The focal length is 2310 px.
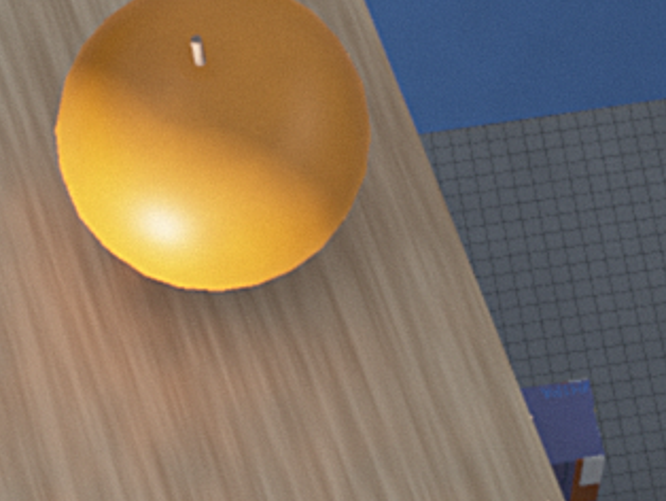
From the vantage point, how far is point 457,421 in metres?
0.59

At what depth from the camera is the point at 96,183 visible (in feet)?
1.83

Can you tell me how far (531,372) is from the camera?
1.29m

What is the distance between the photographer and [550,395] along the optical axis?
109.1cm

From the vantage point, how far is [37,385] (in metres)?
0.59

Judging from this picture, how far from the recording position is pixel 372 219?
61.1cm
